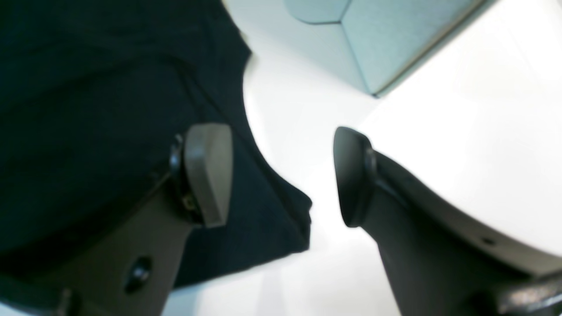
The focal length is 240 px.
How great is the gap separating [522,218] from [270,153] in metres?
0.285

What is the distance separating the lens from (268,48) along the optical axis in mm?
245

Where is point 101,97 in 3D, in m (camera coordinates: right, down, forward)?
(-0.145, -0.049, 0.192)

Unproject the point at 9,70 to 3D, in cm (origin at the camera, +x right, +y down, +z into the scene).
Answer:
(-21.2, -6.9, 18.3)

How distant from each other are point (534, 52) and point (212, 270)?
534mm

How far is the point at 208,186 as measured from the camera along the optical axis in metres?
0.083

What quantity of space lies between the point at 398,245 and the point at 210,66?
0.214m

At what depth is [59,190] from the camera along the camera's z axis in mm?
168

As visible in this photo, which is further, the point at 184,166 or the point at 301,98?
the point at 301,98

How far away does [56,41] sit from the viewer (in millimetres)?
197

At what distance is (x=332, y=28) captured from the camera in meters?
0.273

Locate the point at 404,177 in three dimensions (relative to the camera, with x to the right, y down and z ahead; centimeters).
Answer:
(3.9, 0.6, 7.6)

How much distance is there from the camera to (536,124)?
1.020 feet

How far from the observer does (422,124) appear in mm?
263

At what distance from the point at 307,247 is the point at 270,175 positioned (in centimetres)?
6.6

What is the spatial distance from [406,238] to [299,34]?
0.813ft

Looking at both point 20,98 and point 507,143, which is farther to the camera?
point 507,143

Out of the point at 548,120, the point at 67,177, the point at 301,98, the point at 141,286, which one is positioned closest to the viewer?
the point at 141,286

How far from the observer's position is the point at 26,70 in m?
0.185

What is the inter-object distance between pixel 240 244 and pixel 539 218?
0.331 meters

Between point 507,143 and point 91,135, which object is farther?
point 507,143

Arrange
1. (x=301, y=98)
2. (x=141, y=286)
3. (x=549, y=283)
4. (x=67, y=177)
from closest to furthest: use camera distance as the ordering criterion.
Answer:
(x=549, y=283) < (x=141, y=286) < (x=67, y=177) < (x=301, y=98)

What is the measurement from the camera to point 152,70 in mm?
209
